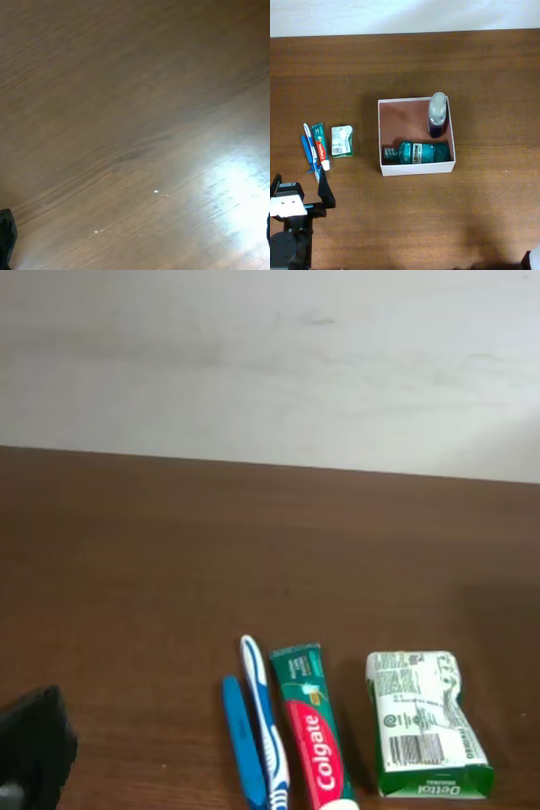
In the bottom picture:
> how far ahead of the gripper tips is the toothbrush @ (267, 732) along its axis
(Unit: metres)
0.130 metres.
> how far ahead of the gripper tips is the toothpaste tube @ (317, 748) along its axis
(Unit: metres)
0.116 metres.
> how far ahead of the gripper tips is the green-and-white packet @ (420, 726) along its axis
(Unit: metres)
0.120 metres.
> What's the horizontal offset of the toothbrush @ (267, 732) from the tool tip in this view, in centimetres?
2.9 centimetres to the left.
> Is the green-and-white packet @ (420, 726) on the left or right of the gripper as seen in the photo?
Right.
